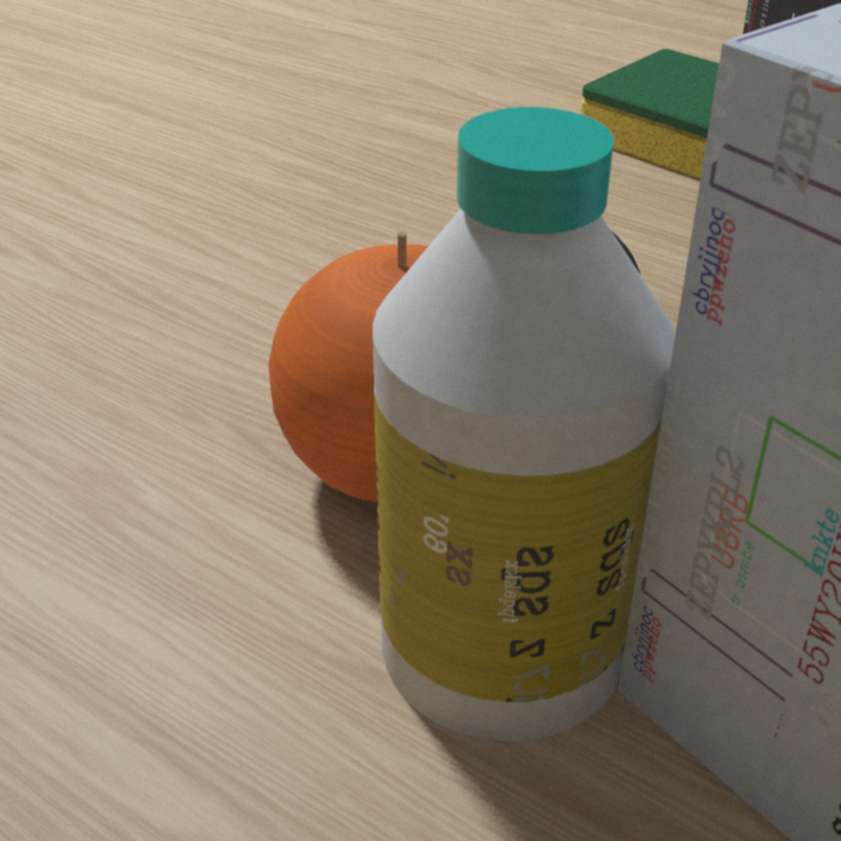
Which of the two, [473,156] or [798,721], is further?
[798,721]

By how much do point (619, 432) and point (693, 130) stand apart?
0.329 metres

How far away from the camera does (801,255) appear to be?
0.197 metres

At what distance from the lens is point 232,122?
58.4cm

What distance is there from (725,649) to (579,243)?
0.320 feet

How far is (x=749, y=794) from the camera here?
267 mm

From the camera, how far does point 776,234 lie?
199mm

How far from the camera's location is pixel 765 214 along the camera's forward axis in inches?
7.86

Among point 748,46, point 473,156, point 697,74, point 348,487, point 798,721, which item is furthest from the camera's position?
point 697,74

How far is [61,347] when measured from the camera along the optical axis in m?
0.421

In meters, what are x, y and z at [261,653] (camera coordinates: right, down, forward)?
(-0.042, 0.062, 0.306)

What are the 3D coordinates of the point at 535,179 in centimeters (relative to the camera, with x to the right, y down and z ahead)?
(2.1, -4.4, 21.1)

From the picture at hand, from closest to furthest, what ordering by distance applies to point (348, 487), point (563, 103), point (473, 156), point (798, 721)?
point (473, 156), point (798, 721), point (348, 487), point (563, 103)

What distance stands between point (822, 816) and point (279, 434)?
0.204 metres

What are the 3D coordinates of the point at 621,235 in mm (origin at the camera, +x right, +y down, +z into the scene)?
(85, -79, 489)

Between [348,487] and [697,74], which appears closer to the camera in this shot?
[348,487]

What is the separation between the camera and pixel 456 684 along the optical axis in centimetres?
27.5

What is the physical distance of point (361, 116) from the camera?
1.937 feet

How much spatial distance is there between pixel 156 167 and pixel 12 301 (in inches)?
4.91

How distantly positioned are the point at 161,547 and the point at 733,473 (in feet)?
0.582

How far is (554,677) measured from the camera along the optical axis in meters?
0.271

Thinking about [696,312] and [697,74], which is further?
[697,74]

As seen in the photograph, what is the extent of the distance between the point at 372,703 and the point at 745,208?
0.517 feet
